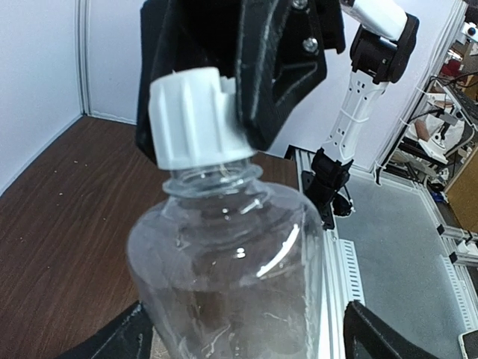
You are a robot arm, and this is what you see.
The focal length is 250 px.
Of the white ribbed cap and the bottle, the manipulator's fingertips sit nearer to the bottle.
